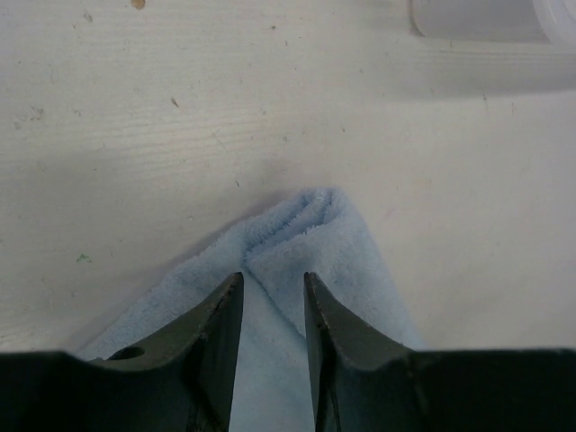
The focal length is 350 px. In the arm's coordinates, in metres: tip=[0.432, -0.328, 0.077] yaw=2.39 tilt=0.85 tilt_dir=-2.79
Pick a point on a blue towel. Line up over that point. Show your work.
Blue towel: pixel (315, 231)
Going straight down, the gripper lands at: (239, 257)
Offset right in the image ~ 0.031 m
Offset up in the image ~ 0.015 m
Image right, in the arm's axes = (cos(yaw), sin(yaw)) = (cos(2.39), sin(2.39)) = (-0.731, 0.683)
Image up, in the arm's axes = (-sin(yaw), cos(yaw)) = (-0.683, -0.731)
Move = offset right * image right + offset up * image up = 0.031 * (-0.731, 0.683) + 0.015 * (-0.683, -0.731) = (-0.033, 0.010) m
Target = tip + move = (0.432, -0.328) + (-0.033, 0.010) = (0.399, -0.318) m
Length of the move = sqrt((-0.033)**2 + 0.010**2) = 0.034 m
Lined up before moving (within 0.02 m)? 0.034 >= 0.02, so no
